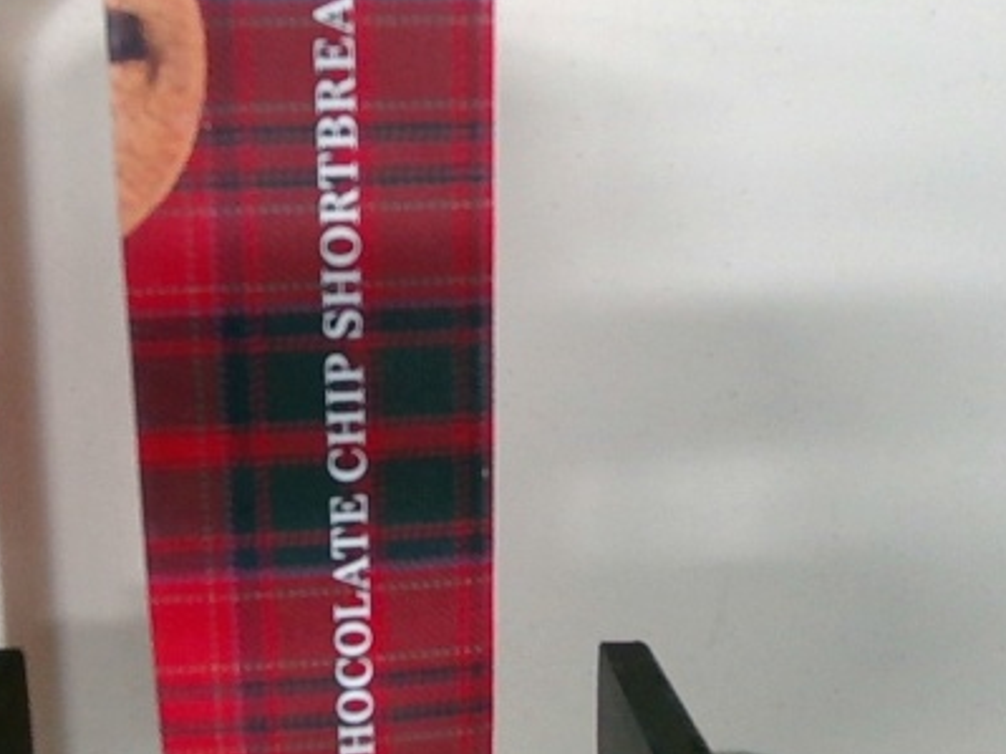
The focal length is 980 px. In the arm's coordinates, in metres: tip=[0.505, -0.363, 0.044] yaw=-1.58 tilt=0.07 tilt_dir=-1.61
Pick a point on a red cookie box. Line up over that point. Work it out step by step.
Red cookie box: pixel (313, 399)
Where the gripper would land: (305, 649)
Error right in the image ≈ 0.003 m
Error up in the image ≈ 0.052 m
Image right, in the arm's axes = (cos(yaw), sin(yaw)) = (cos(-1.58), sin(-1.58)) = (-0.009, -1.000)
Image up, in the arm's axes = (-sin(yaw), cos(yaw)) = (1.000, -0.009)
Move = error right × image right + error up × image up = 0.003 × (-0.009, -1.000) + 0.052 × (1.000, -0.009) = (0.052, -0.003) m
New position = tip + move = (0.505, -0.363) + (0.052, -0.003) = (0.557, -0.366) m
Length of the move = √(0.052² + (-0.003)²) = 0.052 m
Lined up before the move (within 0.02 m)? 0.052 ≥ 0.02, so no
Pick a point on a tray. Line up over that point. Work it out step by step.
Tray: pixel (825, 349)
Where the gripper would land: (305, 649)
Error right in the image ≈ 0.106 m
Error up in the image ≈ 0.043 m
Image right, in the arm's axes = (cos(yaw), sin(yaw)) = (cos(-1.58), sin(-1.58)) = (-0.009, -1.000)
Image up, in the arm's axes = (-sin(yaw), cos(yaw)) = (1.000, -0.009)
Move = error right × image right + error up × image up = 0.106 × (-0.009, -1.000) + 0.043 × (1.000, -0.009) = (0.042, -0.106) m
New position = tip + move = (0.505, -0.363) + (0.042, -0.106) = (0.547, -0.469) m
Length of the move = √(0.042² + (-0.106)²) = 0.114 m
Lined up before the move (within 0.02 m)? 0.114 ≥ 0.02, so no
